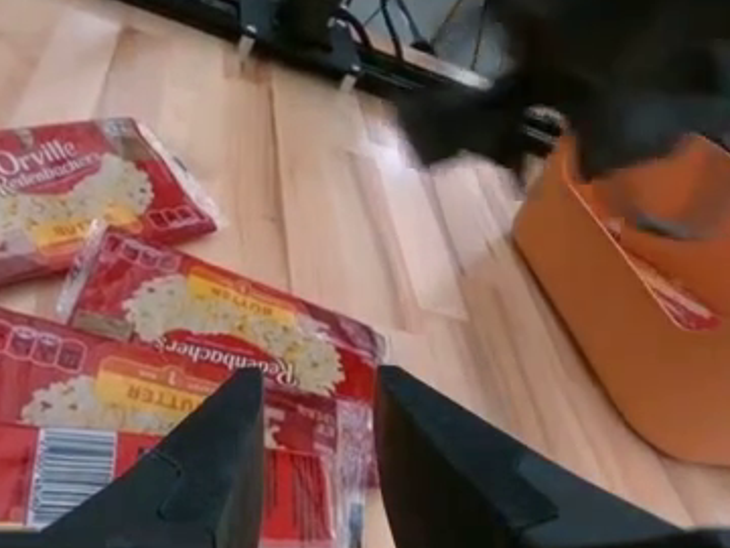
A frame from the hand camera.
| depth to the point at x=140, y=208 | 36.4 cm |
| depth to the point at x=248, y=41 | 60.1 cm |
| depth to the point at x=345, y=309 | 40.9 cm |
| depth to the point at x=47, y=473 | 21.3 cm |
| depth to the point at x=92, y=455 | 22.6 cm |
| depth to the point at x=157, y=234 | 35.9 cm |
